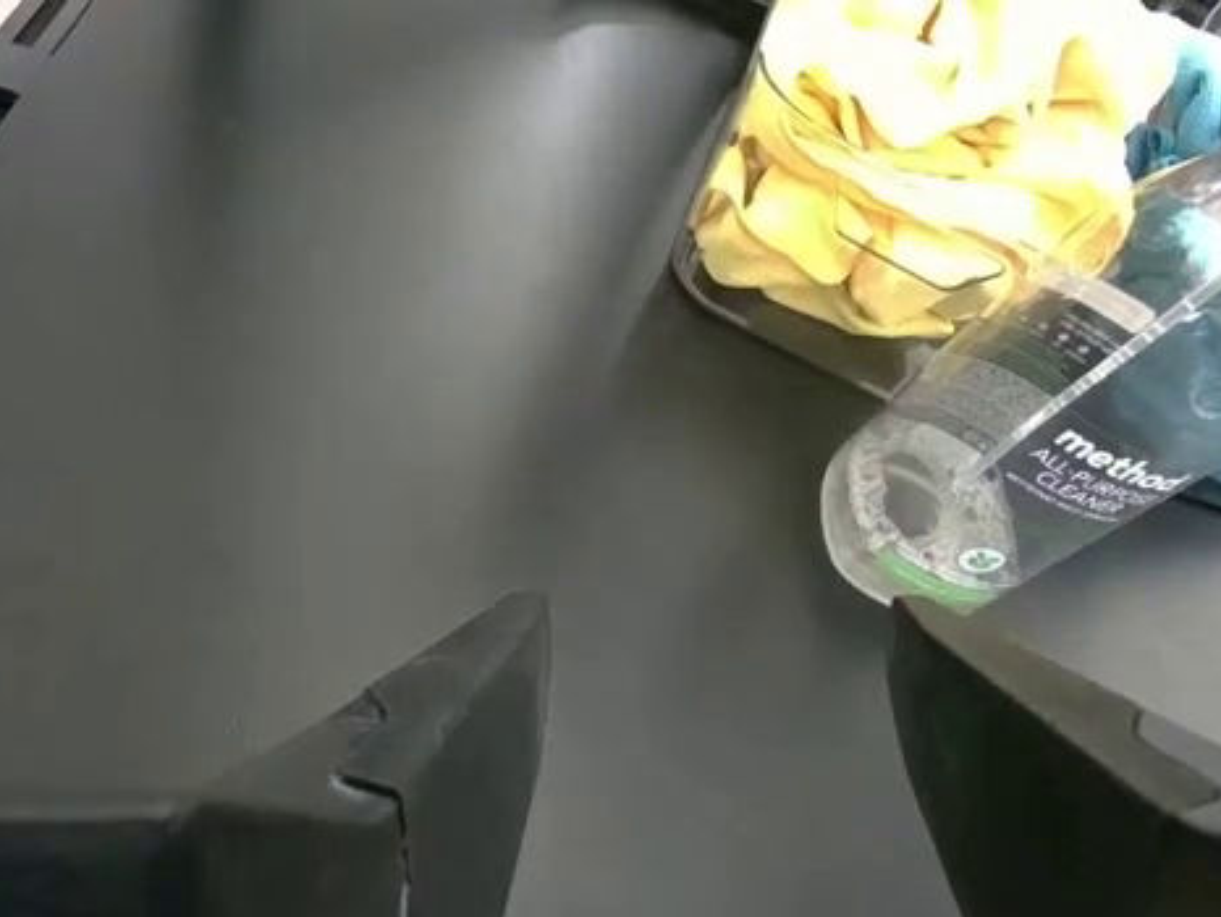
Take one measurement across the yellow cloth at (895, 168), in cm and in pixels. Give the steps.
Physical size ≈ 16.0 cm
Opposite edges: (713, 168), (1122, 168)
Apparent size = 1122 − 713 = 409 px
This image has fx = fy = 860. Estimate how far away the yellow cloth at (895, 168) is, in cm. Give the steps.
Distance = focal length × physical size / apparent size = 860 × 16.0 / 409 = 33.6 cm
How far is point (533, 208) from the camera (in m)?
0.384
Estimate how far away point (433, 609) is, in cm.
26.8
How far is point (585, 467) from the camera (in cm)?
32.0
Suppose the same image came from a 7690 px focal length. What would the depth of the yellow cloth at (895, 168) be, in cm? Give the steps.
Distance = focal length × physical size / apparent size = 7690 × 16.0 / 409 = 300.8 cm
